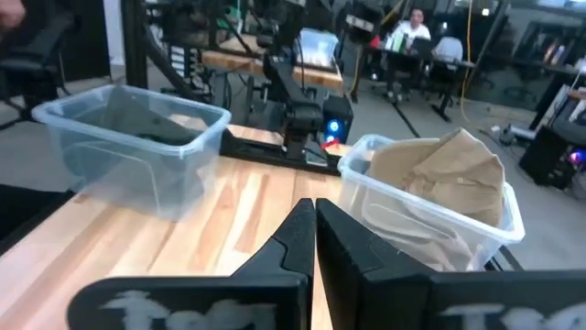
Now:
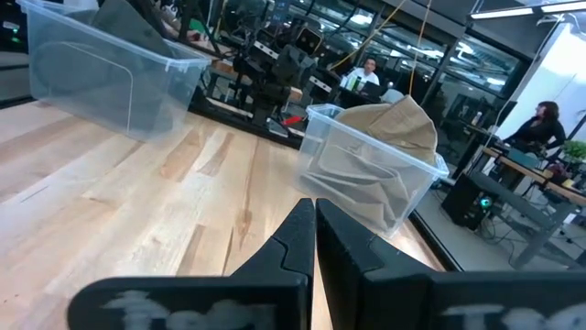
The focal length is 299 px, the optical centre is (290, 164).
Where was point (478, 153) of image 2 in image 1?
[562, 97]
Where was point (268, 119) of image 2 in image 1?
[303, 151]
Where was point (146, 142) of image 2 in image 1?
[178, 221]
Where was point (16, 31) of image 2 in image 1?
hidden
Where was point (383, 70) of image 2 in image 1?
[433, 14]
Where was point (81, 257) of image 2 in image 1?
out of view
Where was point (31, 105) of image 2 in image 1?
[72, 203]
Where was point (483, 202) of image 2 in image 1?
[573, 156]
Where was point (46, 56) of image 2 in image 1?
[73, 157]
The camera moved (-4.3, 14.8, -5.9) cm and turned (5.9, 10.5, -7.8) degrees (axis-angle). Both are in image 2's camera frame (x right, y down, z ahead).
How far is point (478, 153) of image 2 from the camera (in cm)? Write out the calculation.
Same point in image 1: (562, 97)
Lens distortion: small
Without the rotation = (562, 97) rotated by (-5.9, -10.5, 7.8) degrees = (477, 164)
Shift in y = 164 - 153 = 11 px
Pixels from centre = 164 - 164 = 0 px
Depth = (focal length × move down - pixels from centre × move ahead) / shift = (299 × 14.8 - 0 × (-5.9)) / 11 = (4425.2 - 0) / 11 = 4425.2 / 11 = 402.3 cm
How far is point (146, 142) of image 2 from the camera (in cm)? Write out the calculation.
Same point in image 1: (178, 221)
Lens distortion: small
Without the rotation = (178, 221) rotated by (-5.9, -10.5, 7.8) degrees = (96, 239)
Shift in y = 239 - 142 = 97 px
Pixels from centre = 239 - 164 = 75 px
Depth = (focal length × move down - pixels from centre × move ahead) / shift = (299 × 14.8 - 75 × (-5.9)) / 97 = (4425.2 - (-442.5)) / 97 = 4867.7 / 97 = 50.2 cm
